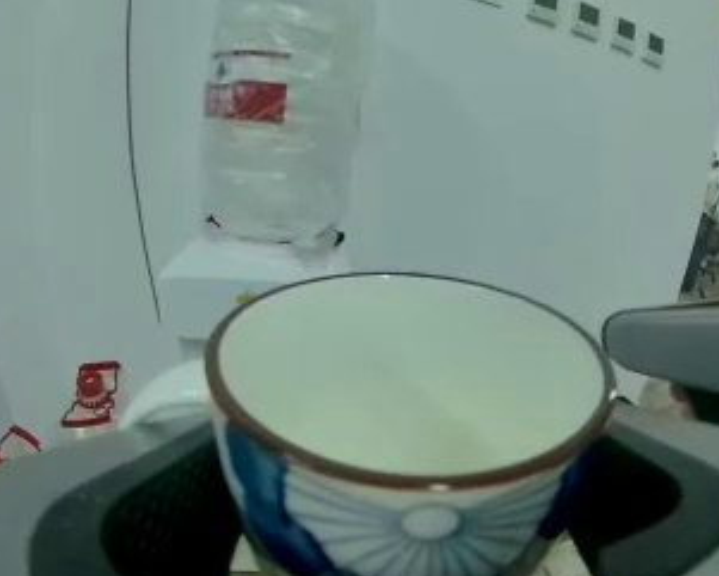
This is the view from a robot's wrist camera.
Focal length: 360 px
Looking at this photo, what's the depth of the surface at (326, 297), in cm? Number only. 9.8
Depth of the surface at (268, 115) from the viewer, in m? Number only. 0.459
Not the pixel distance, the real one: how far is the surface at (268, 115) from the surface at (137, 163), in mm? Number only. 395
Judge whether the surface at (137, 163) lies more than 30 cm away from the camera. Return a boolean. True
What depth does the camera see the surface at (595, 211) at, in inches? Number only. 33.7
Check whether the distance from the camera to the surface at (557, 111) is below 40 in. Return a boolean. True
